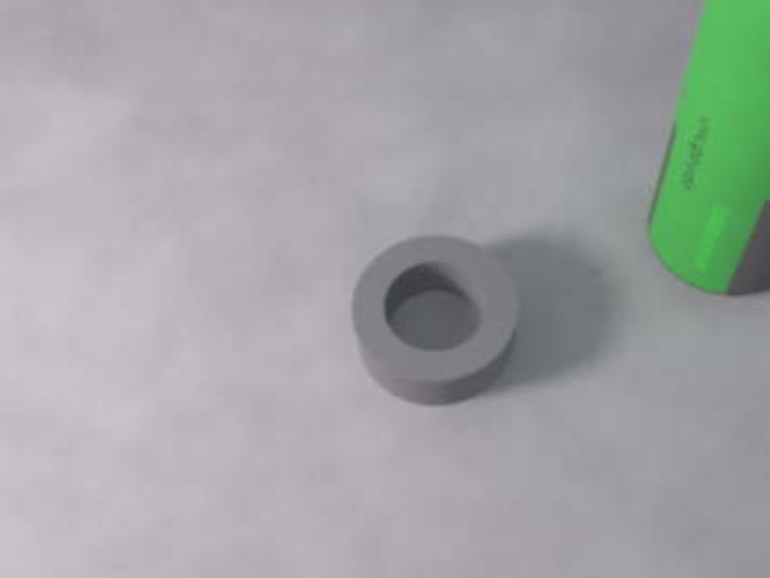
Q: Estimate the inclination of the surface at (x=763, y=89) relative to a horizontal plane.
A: 90°
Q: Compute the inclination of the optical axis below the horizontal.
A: 60°
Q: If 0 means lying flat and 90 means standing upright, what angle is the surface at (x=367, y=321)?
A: 0°
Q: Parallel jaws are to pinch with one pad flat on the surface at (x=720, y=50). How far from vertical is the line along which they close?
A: 90°
